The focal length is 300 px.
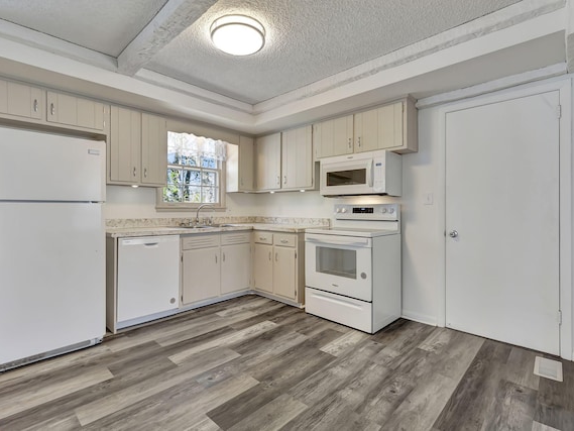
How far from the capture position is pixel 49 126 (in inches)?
103

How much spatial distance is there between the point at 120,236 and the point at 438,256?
10.0 feet

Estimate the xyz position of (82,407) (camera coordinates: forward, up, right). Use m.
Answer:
(1.71, -1.12, -1.20)

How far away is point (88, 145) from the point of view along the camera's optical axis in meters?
2.39

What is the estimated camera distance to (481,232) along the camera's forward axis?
283 cm

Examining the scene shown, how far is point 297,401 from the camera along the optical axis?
184 cm

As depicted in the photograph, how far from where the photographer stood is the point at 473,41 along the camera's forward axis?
7.41 feet

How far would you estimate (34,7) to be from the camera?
1.94m

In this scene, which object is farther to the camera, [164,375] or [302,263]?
[302,263]

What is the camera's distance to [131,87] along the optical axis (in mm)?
2755

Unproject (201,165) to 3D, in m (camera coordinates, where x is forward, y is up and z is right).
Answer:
(4.12, 0.69, -1.19)

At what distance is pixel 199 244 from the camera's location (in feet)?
11.1

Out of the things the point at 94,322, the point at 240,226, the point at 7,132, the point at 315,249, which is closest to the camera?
the point at 7,132

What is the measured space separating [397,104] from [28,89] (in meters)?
3.31

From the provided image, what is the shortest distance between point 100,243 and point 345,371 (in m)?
2.19

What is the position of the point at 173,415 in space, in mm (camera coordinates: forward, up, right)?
(1674, -1124, -644)

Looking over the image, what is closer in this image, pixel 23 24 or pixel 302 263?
pixel 23 24

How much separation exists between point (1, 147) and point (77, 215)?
0.65m

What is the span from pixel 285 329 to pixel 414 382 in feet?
3.93

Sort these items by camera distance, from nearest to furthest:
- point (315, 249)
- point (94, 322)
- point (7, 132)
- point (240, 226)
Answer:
point (7, 132) < point (94, 322) < point (315, 249) < point (240, 226)

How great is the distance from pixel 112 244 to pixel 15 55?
1.62 meters

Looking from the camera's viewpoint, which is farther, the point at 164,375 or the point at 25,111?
the point at 25,111

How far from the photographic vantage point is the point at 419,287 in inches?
126
